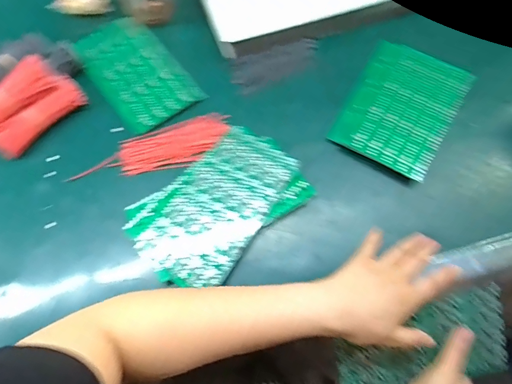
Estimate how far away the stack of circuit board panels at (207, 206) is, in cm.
44.2
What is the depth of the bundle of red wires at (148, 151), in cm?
47.4
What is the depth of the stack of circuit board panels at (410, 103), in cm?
49.5
